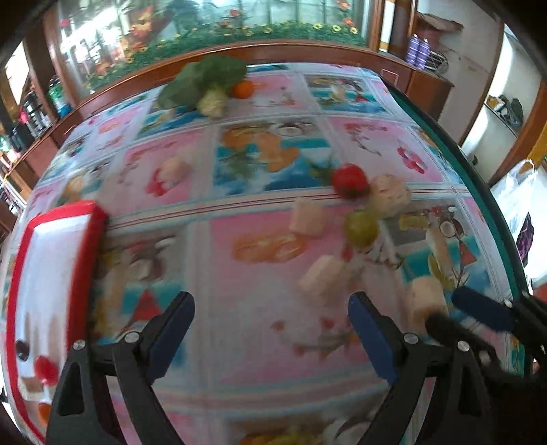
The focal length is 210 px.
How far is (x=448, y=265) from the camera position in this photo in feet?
0.445

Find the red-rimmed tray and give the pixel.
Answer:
(84, 260)

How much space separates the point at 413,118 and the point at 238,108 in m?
0.297

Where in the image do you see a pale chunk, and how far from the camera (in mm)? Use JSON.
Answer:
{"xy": [323, 279], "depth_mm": 117}

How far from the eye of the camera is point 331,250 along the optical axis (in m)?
0.149

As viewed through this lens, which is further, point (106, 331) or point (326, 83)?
point (326, 83)

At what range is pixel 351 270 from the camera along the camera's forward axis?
5.53 inches

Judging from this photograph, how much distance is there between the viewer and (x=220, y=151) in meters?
0.208

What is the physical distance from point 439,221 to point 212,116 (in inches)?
11.60

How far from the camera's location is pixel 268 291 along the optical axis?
0.135 meters

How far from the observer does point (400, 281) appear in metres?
0.134

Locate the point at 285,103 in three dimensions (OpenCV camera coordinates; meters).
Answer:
(0.021, -0.192, 0.262)

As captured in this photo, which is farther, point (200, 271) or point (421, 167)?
point (421, 167)

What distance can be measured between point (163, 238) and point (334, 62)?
1220 mm

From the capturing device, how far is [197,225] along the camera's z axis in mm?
162

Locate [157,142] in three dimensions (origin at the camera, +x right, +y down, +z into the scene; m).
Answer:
(-0.151, -0.124, 0.230)

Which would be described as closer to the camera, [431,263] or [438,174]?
[431,263]

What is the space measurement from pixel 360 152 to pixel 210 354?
0.768 ft

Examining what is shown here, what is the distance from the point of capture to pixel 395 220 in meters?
0.159
